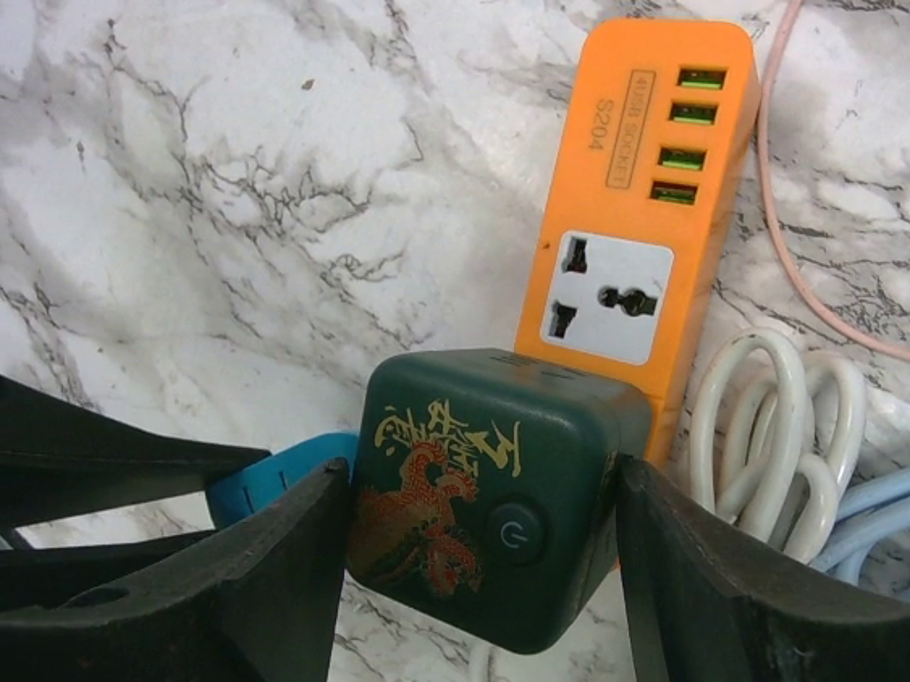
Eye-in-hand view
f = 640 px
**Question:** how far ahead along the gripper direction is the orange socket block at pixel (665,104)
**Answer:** 8.3 centimetres.

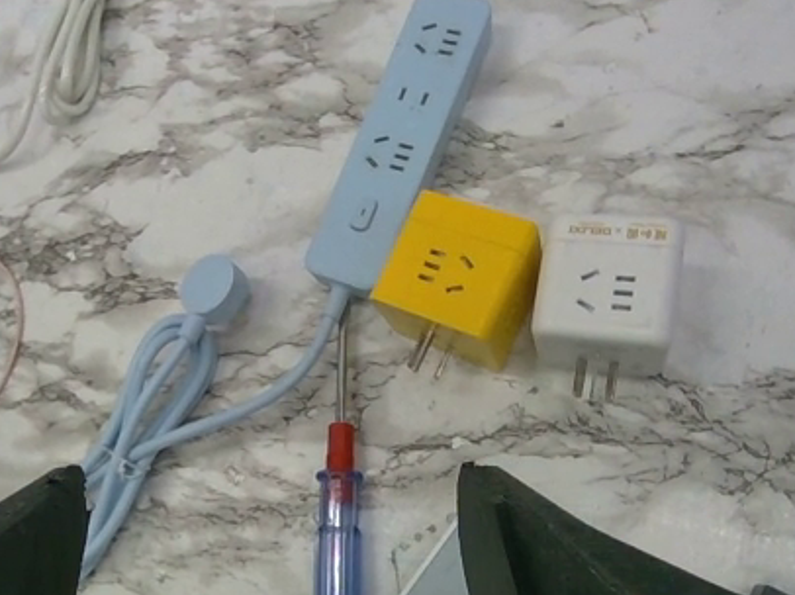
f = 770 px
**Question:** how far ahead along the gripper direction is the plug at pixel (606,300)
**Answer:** 15.2 centimetres.

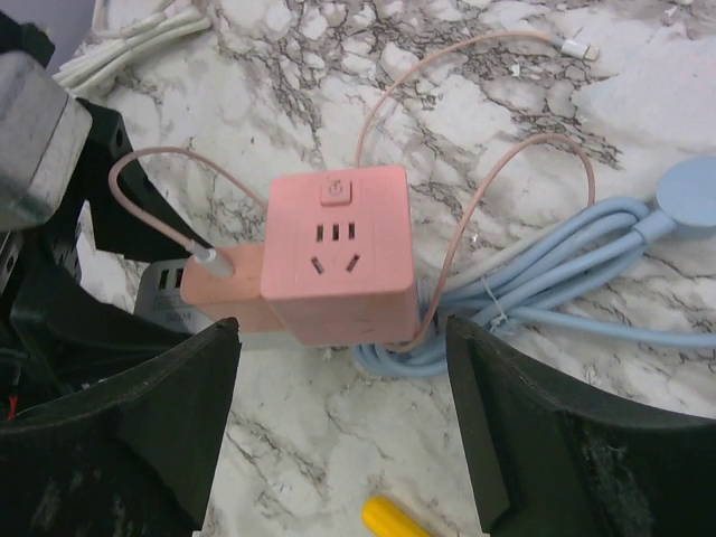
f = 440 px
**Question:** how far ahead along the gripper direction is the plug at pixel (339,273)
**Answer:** 2.3 centimetres.

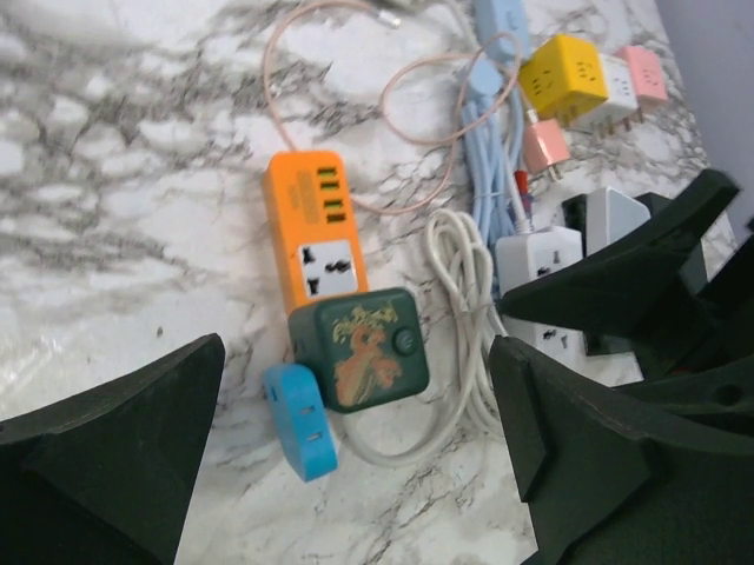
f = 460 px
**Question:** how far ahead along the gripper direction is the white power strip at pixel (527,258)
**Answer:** 16.0 centimetres.

